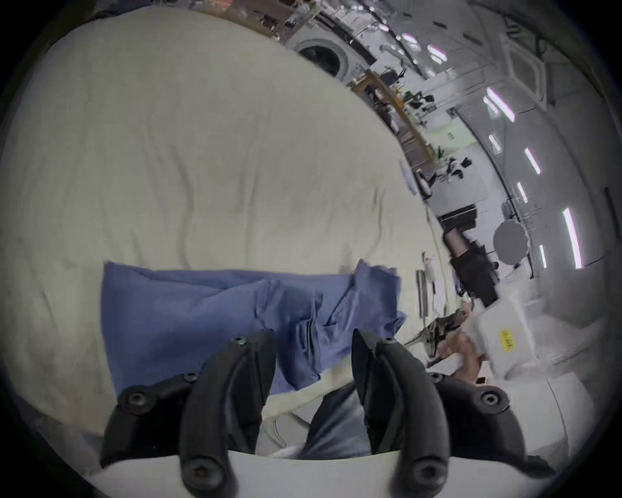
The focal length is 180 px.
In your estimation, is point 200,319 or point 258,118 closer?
point 200,319

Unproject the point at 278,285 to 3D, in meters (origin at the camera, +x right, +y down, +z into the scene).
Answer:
(-0.038, 0.041, 0.205)

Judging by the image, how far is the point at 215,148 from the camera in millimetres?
193

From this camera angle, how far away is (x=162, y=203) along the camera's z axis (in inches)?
5.59

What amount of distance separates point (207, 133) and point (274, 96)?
0.210 metres

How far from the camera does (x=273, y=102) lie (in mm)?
291

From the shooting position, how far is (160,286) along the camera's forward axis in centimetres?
12.7

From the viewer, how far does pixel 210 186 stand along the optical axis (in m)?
0.183

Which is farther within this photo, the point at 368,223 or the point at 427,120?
the point at 427,120

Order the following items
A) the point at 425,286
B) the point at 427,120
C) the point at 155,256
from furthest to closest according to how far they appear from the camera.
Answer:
the point at 427,120 > the point at 425,286 > the point at 155,256

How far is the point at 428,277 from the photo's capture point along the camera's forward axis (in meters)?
0.625

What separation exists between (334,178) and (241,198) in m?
0.215

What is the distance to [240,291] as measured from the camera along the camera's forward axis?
18.0cm

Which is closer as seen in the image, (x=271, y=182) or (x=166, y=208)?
(x=166, y=208)

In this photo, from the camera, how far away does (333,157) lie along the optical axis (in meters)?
0.376

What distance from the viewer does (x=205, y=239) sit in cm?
16.9

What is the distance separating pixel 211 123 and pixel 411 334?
0.644 meters

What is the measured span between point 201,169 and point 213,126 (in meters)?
0.078

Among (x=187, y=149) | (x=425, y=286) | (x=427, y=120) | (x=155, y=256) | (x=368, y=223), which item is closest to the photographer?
(x=155, y=256)

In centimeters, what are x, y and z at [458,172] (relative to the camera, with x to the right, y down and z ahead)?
(317.8, -166.1, 291.5)

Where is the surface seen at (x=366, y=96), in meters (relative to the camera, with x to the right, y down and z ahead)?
(1.820, -5.037, 4.535)

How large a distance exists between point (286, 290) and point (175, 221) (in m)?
0.141

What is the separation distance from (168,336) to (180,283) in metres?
0.051
